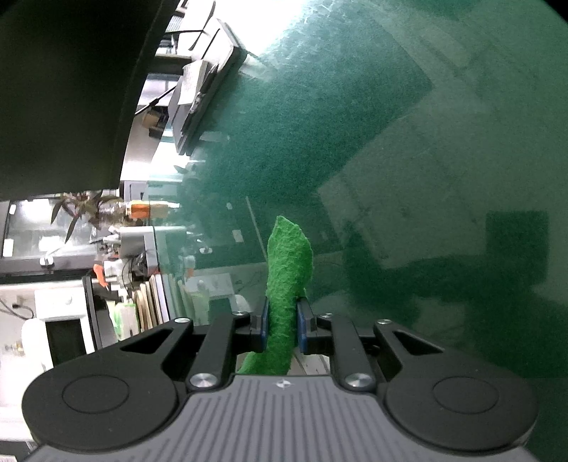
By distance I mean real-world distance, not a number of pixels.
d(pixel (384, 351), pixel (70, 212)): 897mm
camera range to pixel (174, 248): 486mm
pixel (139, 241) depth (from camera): 597mm
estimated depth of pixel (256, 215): 267mm
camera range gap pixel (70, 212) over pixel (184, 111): 232mm
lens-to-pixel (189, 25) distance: 579mm
